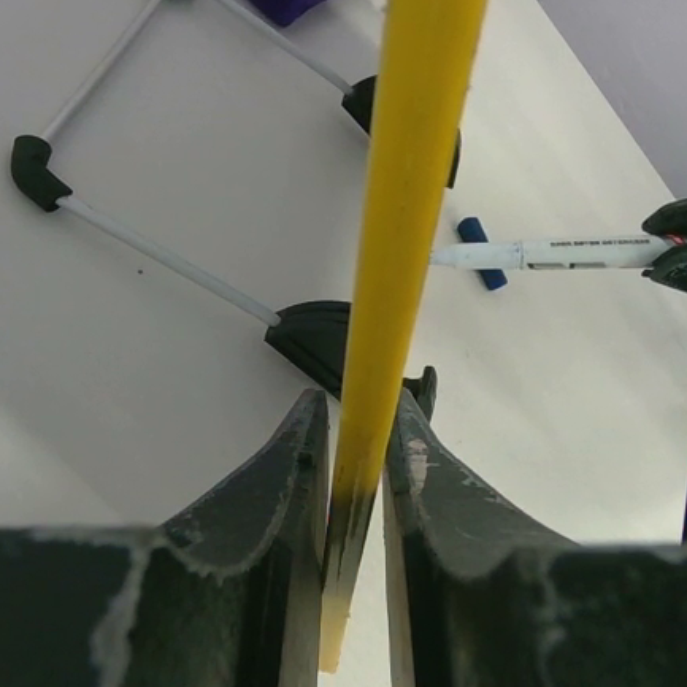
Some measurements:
distance camera the marker at (x=544, y=254)
Round it. Answer in a sentence. If it isn't there, say 'n/a'.
I'd say 22 cm.
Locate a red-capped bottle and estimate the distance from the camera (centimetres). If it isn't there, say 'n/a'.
n/a
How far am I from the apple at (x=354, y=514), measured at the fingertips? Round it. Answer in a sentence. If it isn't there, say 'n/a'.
n/a
